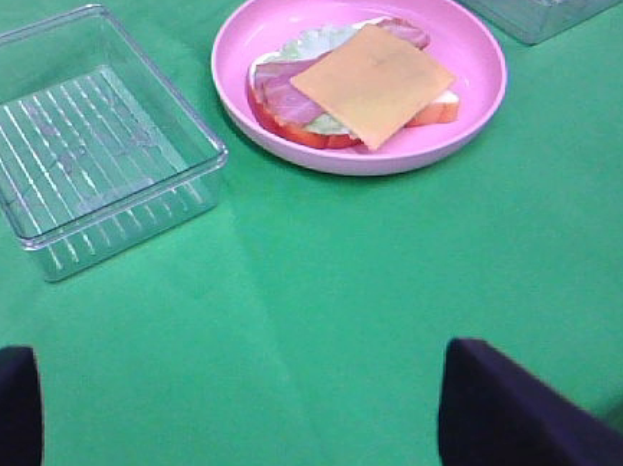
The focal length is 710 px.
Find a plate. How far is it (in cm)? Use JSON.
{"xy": [295, 6], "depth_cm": 58.0}
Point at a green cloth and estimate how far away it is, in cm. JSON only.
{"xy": [242, 370], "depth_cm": 39.2}
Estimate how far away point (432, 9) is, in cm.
56.4
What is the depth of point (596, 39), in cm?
57.6
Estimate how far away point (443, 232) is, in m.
0.45
